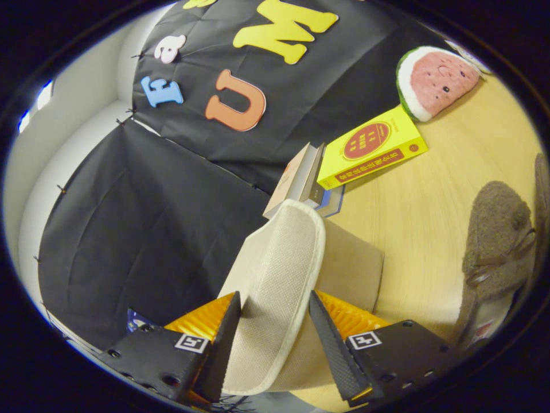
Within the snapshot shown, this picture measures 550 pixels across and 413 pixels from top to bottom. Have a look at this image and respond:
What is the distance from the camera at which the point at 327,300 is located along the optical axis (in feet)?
0.36

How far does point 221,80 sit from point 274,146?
47.3 centimetres

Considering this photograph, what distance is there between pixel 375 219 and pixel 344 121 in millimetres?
531

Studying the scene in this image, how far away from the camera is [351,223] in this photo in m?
0.36

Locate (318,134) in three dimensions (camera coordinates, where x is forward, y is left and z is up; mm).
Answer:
(721, -184, 352)

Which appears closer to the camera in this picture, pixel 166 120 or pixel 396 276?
pixel 396 276

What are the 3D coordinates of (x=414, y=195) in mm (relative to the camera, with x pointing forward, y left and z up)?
(240, -230, 23)

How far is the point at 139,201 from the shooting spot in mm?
894

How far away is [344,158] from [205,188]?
847mm

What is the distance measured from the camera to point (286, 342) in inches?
3.85

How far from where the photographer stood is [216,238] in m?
0.98

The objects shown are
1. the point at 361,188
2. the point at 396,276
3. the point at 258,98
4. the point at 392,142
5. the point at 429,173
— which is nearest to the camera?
the point at 396,276

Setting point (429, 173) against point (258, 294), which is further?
point (429, 173)

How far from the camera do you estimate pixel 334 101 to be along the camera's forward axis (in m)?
0.57

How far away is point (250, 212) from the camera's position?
1.05 m

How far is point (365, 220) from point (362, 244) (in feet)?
0.48

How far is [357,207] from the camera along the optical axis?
372 mm

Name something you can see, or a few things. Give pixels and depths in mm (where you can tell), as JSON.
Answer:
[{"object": "watermelon toy", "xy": [437, 80]}, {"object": "beige box-like slab", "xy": [354, 264], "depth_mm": 179}, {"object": "worktop", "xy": [423, 201], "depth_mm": 216}, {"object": "yellow book", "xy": [371, 146], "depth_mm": 337}, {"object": "beige slipper", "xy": [279, 276], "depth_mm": 129}, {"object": "brown fuzzy shoe", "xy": [496, 240]}]
